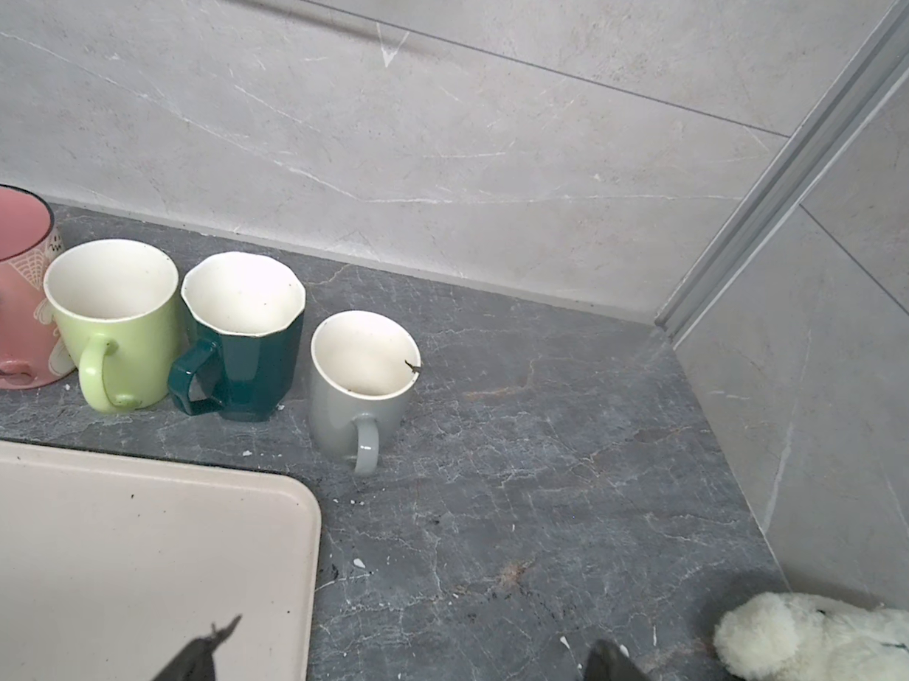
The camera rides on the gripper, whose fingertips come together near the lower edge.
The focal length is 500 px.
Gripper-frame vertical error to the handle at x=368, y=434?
down by 93 mm
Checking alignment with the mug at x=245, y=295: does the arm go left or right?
left
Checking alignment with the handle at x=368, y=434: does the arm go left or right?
left
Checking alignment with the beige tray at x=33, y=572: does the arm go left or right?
left
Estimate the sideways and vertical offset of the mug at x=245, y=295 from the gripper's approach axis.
left by 126 mm, then down by 28 mm
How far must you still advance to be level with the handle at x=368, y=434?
roughly 221 mm
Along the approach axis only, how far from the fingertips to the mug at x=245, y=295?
roughly 298 mm
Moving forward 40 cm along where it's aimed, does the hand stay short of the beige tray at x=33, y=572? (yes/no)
no
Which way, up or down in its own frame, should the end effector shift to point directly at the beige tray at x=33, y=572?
down
